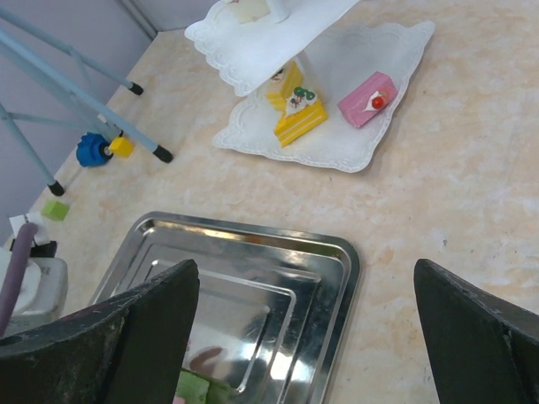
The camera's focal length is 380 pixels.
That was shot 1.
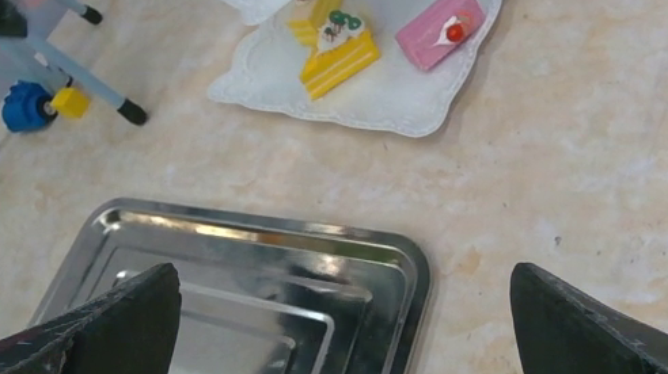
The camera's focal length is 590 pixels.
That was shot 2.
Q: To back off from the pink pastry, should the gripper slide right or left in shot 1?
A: left
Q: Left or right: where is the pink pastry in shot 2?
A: right
